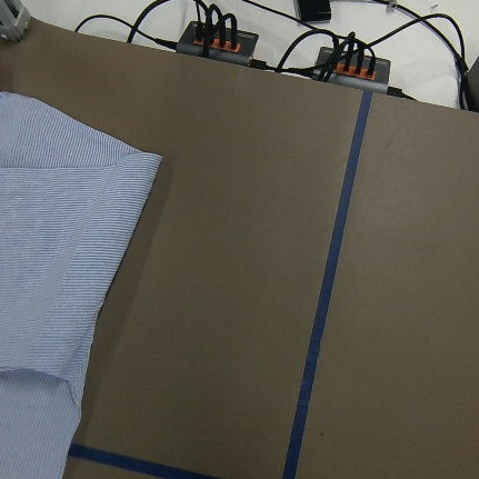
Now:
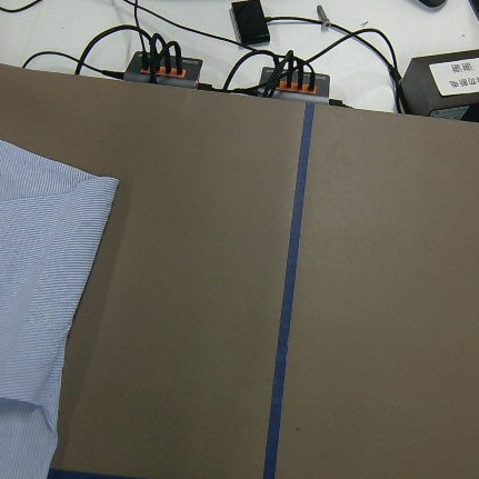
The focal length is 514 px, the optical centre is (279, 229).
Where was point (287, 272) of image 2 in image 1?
[326, 270]
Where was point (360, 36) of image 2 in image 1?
[428, 21]
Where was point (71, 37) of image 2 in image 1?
[127, 1]
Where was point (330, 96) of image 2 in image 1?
[389, 83]
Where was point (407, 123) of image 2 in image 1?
[470, 122]
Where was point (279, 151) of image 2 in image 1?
[330, 140]
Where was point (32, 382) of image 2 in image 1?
[61, 356]
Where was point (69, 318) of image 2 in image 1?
[102, 295]
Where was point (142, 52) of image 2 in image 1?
[197, 22]
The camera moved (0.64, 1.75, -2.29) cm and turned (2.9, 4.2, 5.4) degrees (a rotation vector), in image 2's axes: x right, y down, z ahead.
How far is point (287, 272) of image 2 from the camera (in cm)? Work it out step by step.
Same point in image 1: (326, 270)
Lens distortion: small
With the camera's turn undone = (326, 270) rotated by (-2.9, -4.2, -5.4) degrees = (293, 293)
Shift in y = 293 - 272 = 21 px
Pixels from centre = 293 - 229 = 64 px
Depth = (focal length × move down - pixels from centre × move ahead) / shift = (514 × 1.75 - 64 × (-2.29)) / 21 = (899.5 - (-146.56)) / 21 = 1046.06 / 21 = 49.8 cm
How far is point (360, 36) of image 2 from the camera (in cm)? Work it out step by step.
Same point in image 1: (428, 21)
Lens distortion: small
With the camera's turn undone = (428, 21) rotated by (-2.9, -4.2, -5.4) degrees = (367, 43)
Shift in x = 367 - 360 = 7 px, too small to triangulate
Estimated depth ≈ 75.3 cm
